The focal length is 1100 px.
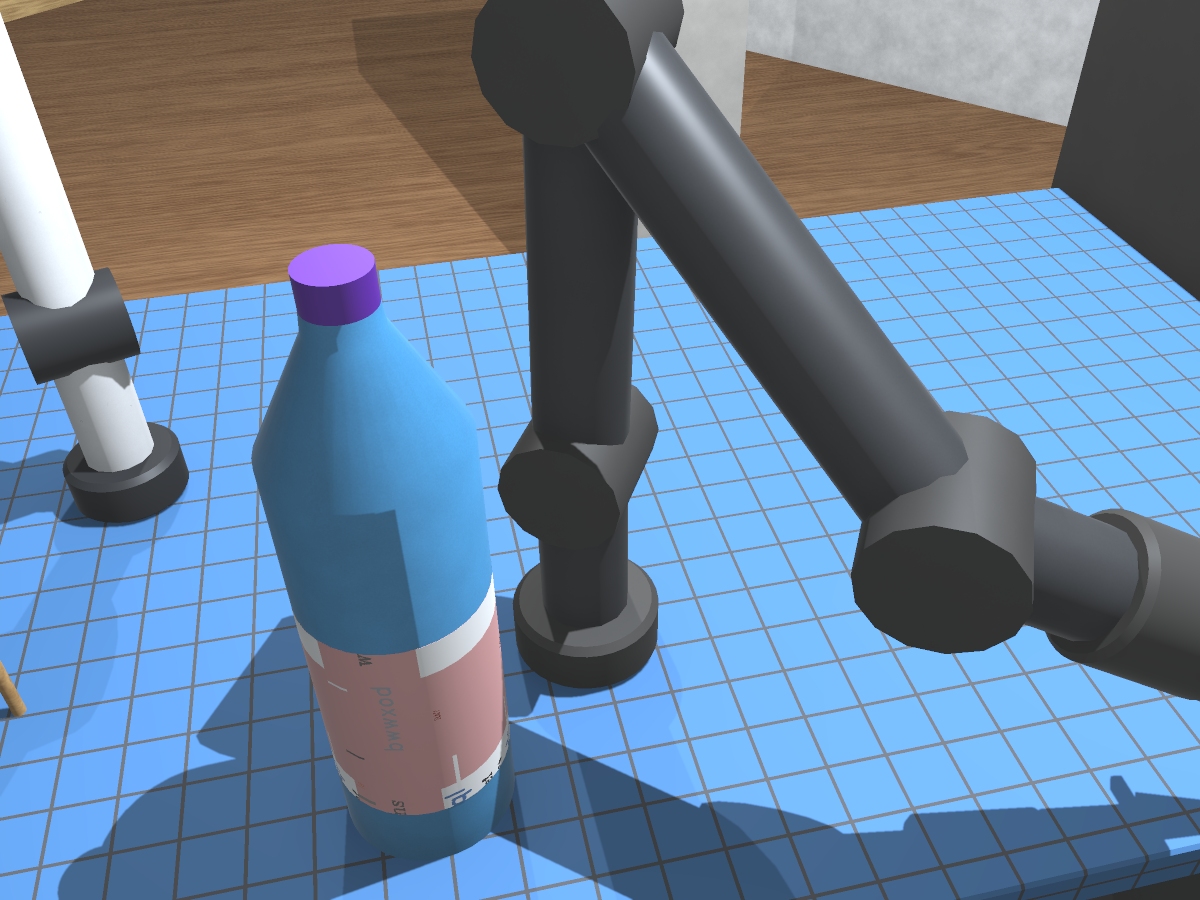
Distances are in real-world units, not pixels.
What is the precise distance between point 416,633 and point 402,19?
12.362 ft

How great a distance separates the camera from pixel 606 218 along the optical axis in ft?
1.51

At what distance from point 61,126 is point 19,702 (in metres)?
2.99

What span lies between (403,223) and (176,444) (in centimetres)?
196.3

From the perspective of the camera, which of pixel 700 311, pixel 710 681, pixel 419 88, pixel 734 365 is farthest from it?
pixel 419 88

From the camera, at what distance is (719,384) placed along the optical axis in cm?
85.7

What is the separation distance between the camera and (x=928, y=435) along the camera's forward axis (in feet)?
1.33

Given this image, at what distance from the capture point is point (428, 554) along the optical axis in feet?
1.39

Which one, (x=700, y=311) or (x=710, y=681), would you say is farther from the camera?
(x=700, y=311)

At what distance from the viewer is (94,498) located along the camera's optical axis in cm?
72.6

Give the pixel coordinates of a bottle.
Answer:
[387,566]

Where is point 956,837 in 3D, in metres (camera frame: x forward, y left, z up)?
(0.552, -0.179, -0.195)

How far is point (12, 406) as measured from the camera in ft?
2.79

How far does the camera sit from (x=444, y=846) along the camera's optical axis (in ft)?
1.78

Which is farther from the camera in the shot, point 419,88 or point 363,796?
point 419,88

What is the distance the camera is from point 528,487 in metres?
0.55

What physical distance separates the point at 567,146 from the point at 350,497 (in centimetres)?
15.8

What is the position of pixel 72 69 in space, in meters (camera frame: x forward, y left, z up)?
(3.487, 1.674, 1.208)
